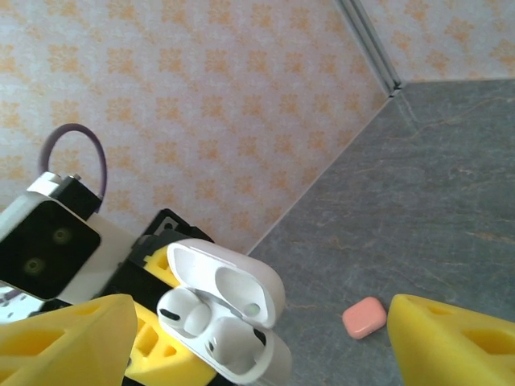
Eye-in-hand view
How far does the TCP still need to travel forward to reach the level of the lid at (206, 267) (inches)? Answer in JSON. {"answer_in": 1.1}
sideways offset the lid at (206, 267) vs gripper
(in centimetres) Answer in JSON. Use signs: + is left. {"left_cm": 2.1}
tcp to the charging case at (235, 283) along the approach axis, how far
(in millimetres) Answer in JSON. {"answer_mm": 20}
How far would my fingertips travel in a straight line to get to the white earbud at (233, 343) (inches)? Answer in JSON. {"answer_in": 0.8}
